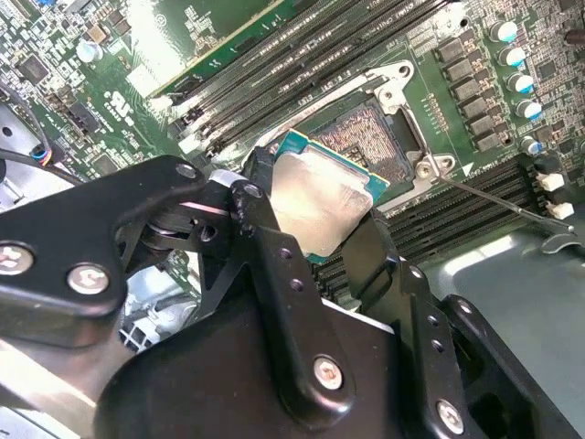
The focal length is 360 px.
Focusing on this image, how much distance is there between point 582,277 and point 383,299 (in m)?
0.132

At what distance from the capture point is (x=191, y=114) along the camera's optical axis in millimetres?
186

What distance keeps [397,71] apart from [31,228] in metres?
0.167

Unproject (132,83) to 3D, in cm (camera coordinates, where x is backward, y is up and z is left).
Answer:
(-18.8, 7.0, 8.3)

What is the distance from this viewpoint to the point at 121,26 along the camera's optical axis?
174 millimetres

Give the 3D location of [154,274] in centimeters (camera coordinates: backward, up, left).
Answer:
(-26.9, -4.2, 10.1)

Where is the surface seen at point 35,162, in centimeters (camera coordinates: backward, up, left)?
(-20.1, 3.1, 14.3)

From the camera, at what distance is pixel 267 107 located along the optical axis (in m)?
0.189

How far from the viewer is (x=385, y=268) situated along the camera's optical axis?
0.124 metres

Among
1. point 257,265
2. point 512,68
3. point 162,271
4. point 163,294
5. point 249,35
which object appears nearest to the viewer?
point 257,265

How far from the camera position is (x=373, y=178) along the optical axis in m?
0.139

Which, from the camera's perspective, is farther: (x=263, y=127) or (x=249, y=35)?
(x=263, y=127)

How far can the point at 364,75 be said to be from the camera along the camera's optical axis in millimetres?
178

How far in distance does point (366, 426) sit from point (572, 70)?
19.6 centimetres

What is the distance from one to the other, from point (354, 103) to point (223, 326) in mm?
148

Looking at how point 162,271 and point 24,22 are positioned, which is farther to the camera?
point 162,271

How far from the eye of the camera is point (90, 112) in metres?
0.197

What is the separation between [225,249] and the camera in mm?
108

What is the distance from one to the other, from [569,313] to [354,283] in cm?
11.3

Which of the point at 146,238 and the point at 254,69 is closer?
the point at 146,238

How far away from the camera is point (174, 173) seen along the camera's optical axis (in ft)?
0.326

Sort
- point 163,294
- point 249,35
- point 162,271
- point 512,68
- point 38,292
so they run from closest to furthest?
point 38,292 → point 249,35 → point 512,68 → point 162,271 → point 163,294

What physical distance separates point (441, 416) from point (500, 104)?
0.557ft
